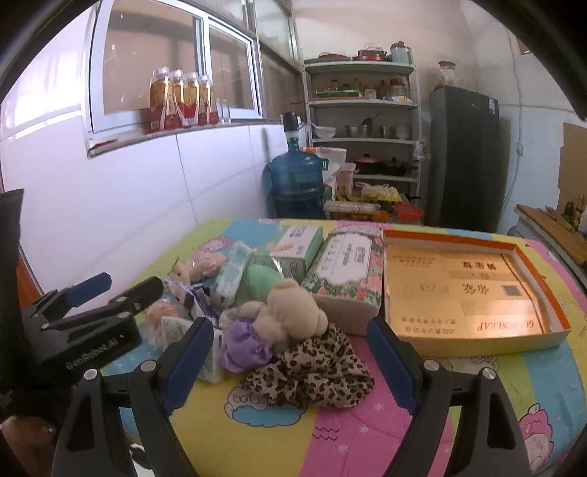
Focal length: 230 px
Operator: Find the distance between the point at column 266, row 77 and the camera. Measure in centimetres. Tell me briefly.
Robot: The depth is 124.6 cm.
Operator: Which has the larger distance to the camera, the point at column 374, row 321 or the point at column 417, row 178? Tell me briefly.
Robot: The more distant is the point at column 417, row 178.
Operator: In this picture, how far from the camera is the point at column 366, row 126 in centimetres? Tell me briefly.
Robot: Approximately 172.9 cm.
Operator: For this image, determine the depth of the point at column 228, row 122. Measure in centimetres. Tell me briefly.
Robot: 70.2 cm or so.
Operator: Judging from the image, how far is the point at column 366, row 126 from the point at column 417, row 178 in centimetres? Tell me briefly.
Robot: 66.7 cm
